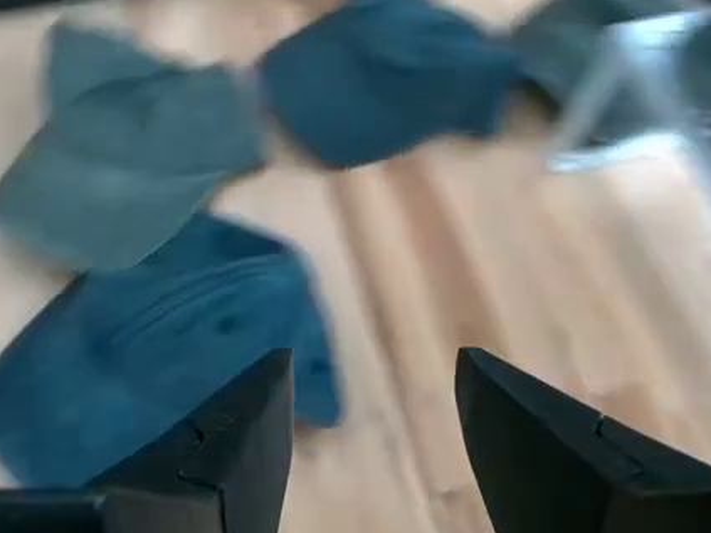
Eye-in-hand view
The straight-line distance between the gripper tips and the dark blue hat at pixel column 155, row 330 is 24.3cm.
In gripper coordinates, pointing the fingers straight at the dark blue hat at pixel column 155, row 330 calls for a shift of 11.5cm left and 8.9cm down.
